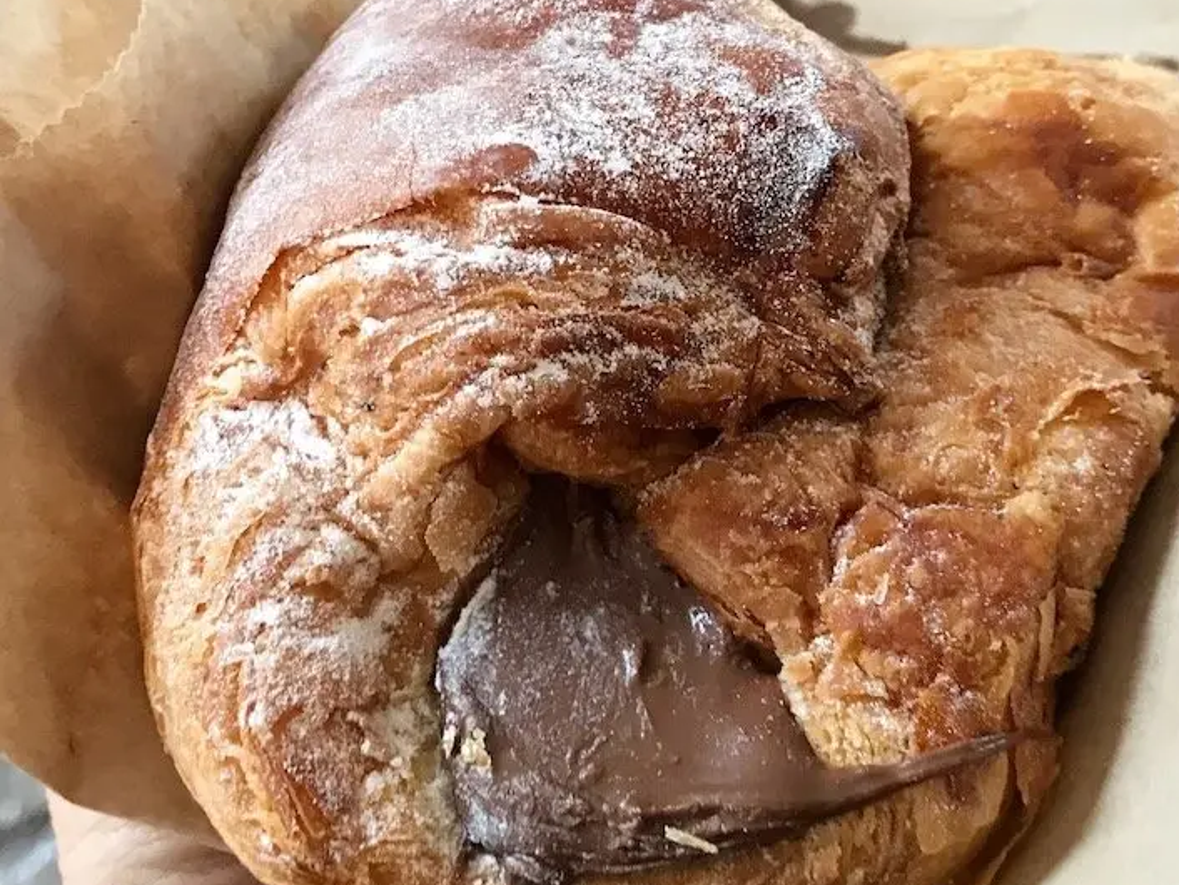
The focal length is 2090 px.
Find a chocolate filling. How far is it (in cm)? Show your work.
Pixel: (622, 717)
Opposite edges: (461, 616), (802, 827)
Size in pixels = sqrt((802 - 461)^2 + (827 - 616)^2) = 401 px
Real size ≈ 4.3 cm
Depth = focal length * real size / size in pixels = 2090 * 4.3 / 401 = 22.4 cm
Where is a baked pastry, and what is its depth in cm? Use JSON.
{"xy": [662, 451], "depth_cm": 22.6}
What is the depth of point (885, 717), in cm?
22.2
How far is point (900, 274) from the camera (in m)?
0.248
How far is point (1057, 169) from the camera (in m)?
0.249
